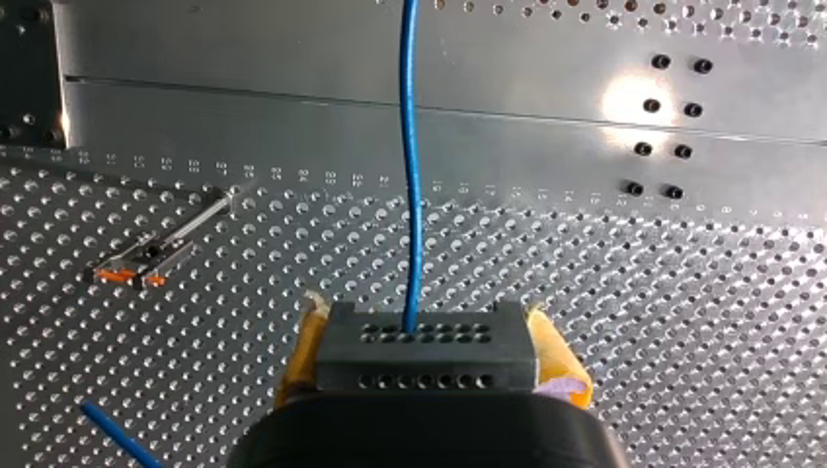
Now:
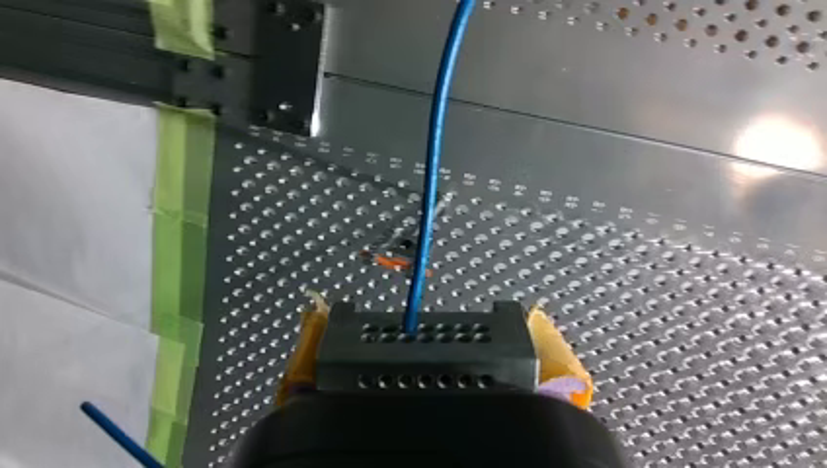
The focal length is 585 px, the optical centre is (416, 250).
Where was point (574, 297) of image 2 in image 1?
[379, 275]
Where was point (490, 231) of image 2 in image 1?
[283, 221]
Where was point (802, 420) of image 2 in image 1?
[610, 355]
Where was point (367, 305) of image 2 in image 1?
[170, 319]
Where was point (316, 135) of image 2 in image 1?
[72, 146]
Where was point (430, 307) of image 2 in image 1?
[237, 310]
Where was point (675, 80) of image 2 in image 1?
[430, 46]
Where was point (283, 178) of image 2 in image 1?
[46, 198]
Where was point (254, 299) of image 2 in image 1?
[43, 334]
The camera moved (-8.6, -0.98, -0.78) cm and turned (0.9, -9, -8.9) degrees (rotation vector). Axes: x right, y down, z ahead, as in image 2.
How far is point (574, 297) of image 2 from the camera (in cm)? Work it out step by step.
Match in image 1: (379, 275)
Lens distortion: small
Corrected for the turn = (379, 275) rotated by (-0.9, 9, 8.9) degrees = (467, 285)
Parallax in x = 467 - 574 = -107 px
Pixels from centre = 467 - 416 = 51 px
Depth = (focal length * move right - pixels from centre * move ahead) / parallax = (585 * (-8.6) - 51 * (-0.78)) / (-107) = (-5031 - (-39.78)) / (-107) = -4991.22 / (-107) = 46.6 cm
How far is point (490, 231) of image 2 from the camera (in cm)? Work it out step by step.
Match in image 1: (283, 221)
Lens distortion: small
Corrected for the turn = (283, 221) rotated by (-0.9, 9, 8.9) degrees = (382, 218)
Parallax in x = 382 - 490 = -108 px
Pixels from centre = 382 - 416 = -34 px
Depth = (focal length * move right - pixels from centre * move ahead) / parallax = (585 * (-8.6) - (-34) * (-0.78)) / (-108) = (-5031 - 26.52) / (-108) = -5057.52 / (-108) = 46.8 cm
